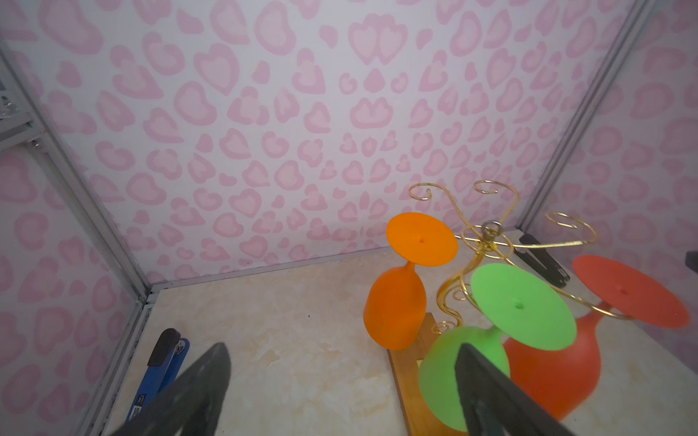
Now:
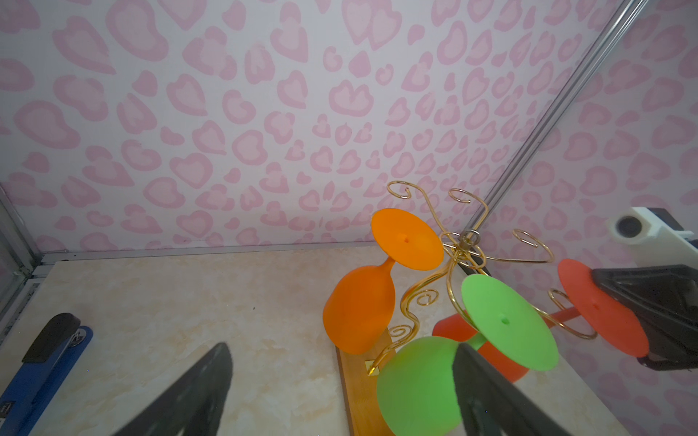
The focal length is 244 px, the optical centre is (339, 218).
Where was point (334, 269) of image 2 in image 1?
[379, 274]
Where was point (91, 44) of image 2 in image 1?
[166, 124]
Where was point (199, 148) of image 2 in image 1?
[249, 184]
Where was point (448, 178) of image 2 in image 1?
[489, 166]
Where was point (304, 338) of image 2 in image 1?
[356, 341]
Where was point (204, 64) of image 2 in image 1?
[243, 117]
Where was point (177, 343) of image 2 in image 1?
[250, 349]
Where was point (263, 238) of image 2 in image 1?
[311, 252]
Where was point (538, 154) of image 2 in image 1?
[597, 119]
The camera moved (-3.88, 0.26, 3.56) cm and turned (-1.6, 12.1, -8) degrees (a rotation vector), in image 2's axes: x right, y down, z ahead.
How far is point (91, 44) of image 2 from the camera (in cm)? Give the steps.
Match in image 1: (166, 124)
Lens distortion: small, but non-square pixels can throw off triangulation
Depth ≈ 34.7 cm
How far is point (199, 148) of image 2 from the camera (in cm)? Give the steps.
Match in image 1: (249, 184)
Lens distortion: small
Corrected for the turn = (249, 184) rotated by (1.6, -12.1, 8) degrees = (191, 155)
Disparity in x = 191 − 199 = -8 px, too small to triangulate
Depth ≈ 47.4 cm
